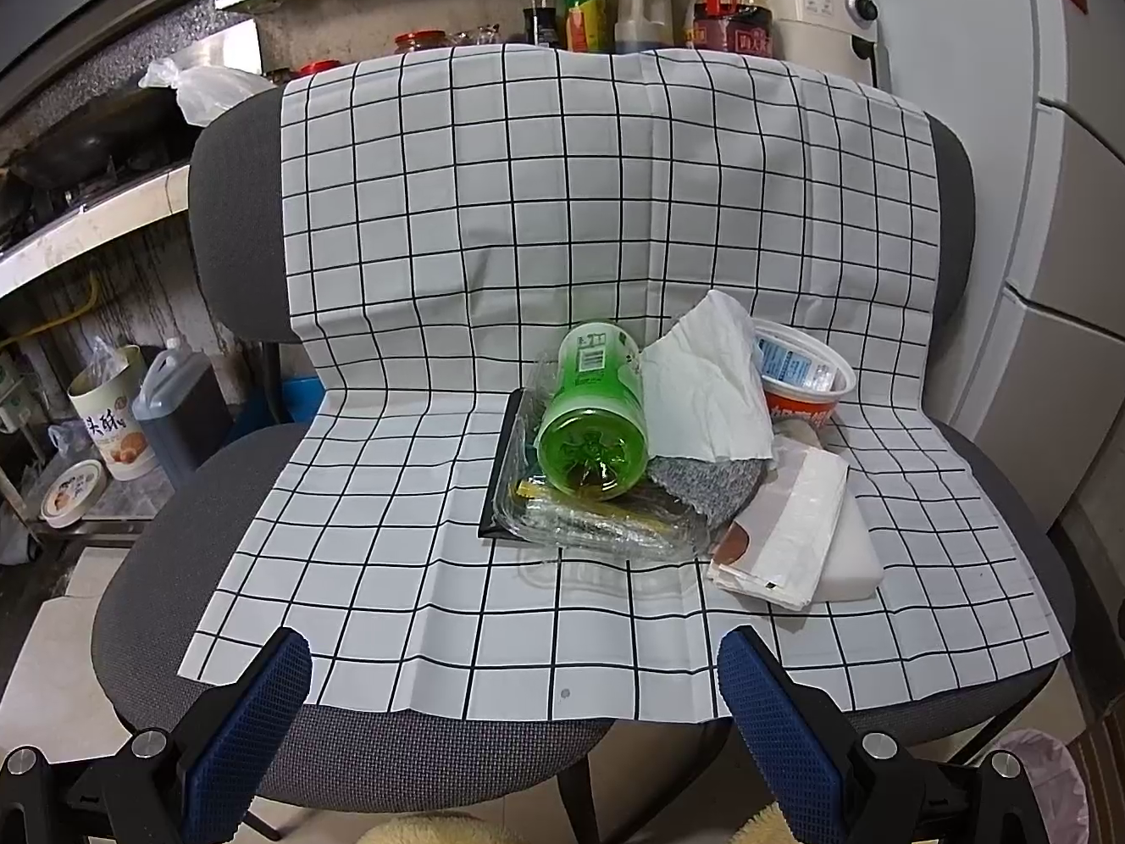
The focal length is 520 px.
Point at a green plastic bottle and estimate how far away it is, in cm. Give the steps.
Pixel: (593, 435)
Opposite edges: (544, 414), (641, 408)
Size in the image = sqrt((641 - 544)^2 + (414 - 408)^2) = 97 px
Physical size ≈ 5.8 cm
Distance = focal length * physical size / size in the image = 520 * 5.8 / 97 = 31.1 cm
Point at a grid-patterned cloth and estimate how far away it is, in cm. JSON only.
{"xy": [475, 201], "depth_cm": 39.4}
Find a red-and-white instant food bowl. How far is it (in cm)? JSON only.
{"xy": [786, 400], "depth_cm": 37.3}
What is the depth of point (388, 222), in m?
0.41
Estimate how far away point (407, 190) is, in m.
0.40
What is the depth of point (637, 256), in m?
0.43
